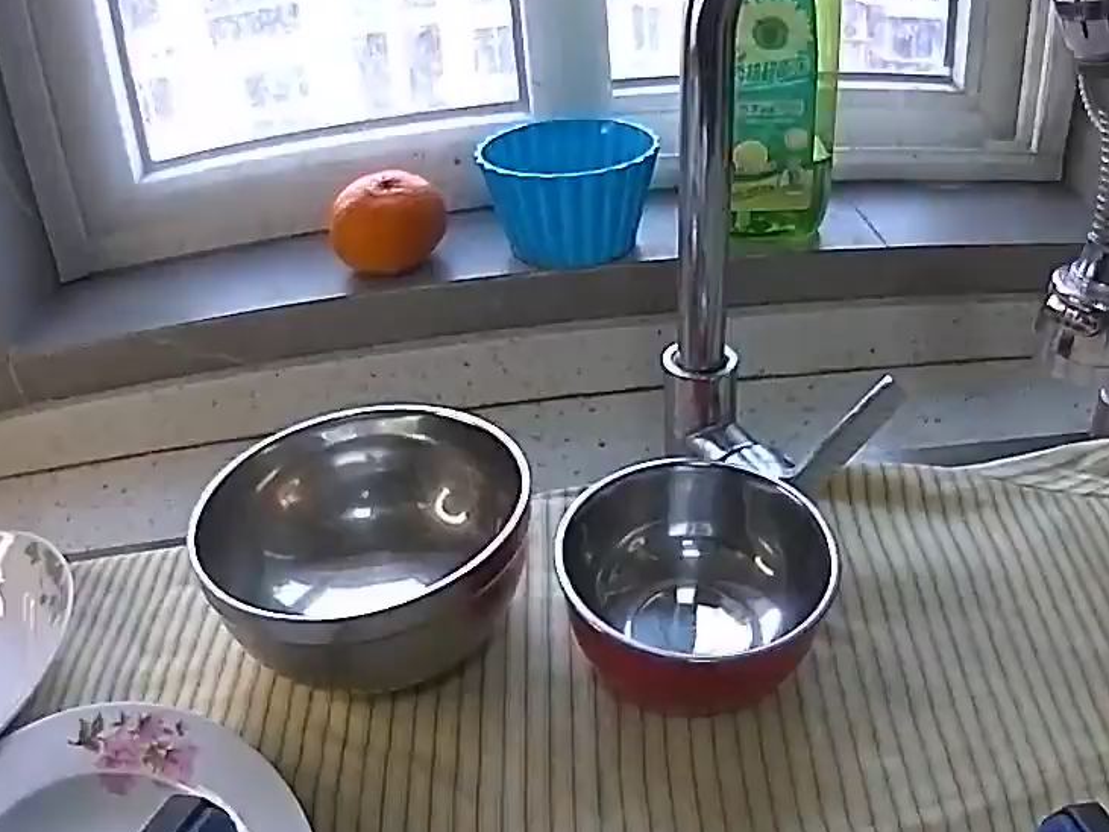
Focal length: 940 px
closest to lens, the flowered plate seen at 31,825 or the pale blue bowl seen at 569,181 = the flowered plate
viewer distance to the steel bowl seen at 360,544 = 410 millimeters
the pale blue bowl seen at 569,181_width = 93 millimeters
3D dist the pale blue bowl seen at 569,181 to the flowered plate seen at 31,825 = 430 millimeters
